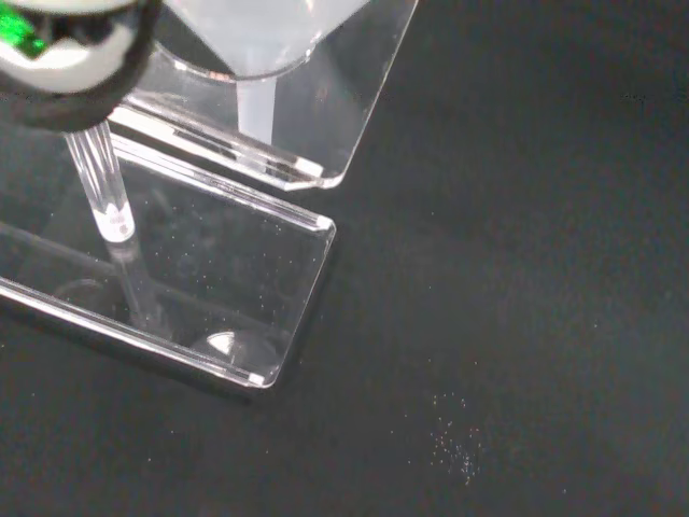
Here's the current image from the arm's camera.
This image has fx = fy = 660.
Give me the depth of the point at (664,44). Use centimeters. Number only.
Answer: 44.8
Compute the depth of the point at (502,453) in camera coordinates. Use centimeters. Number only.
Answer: 31.6
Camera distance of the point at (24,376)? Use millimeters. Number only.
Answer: 295
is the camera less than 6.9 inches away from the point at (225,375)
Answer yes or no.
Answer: No.
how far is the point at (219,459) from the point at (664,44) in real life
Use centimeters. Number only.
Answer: 39.0
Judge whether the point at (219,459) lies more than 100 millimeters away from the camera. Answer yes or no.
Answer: Yes.
